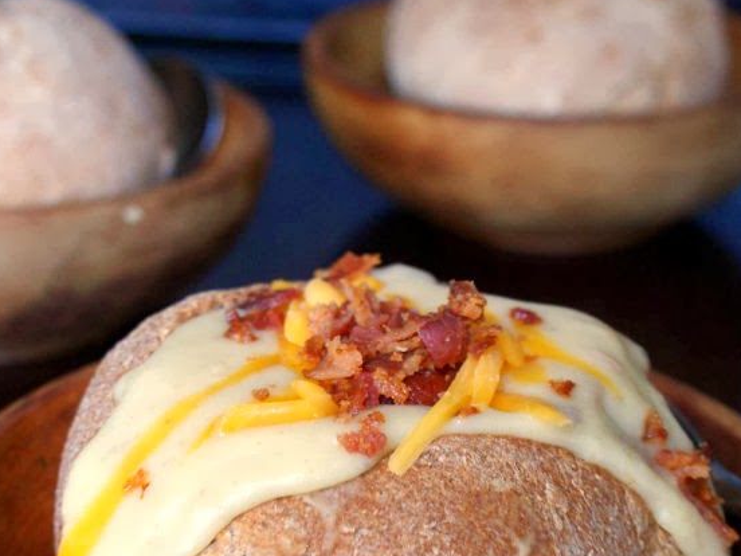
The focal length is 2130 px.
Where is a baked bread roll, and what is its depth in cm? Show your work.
Pixel: (380, 508)
Opposite edges: (58, 492), (724, 524)
Apparent span = sqrt((724 - 58)**2 + (524 - 492)**2) = 667 px
Physical span ~ 12.1 cm
Distance from the camera = focal length * physical span / apparent span = 2130 * 12.1 / 667 = 38.6 cm
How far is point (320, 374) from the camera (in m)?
0.40
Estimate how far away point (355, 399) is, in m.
0.39
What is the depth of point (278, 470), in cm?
37.9
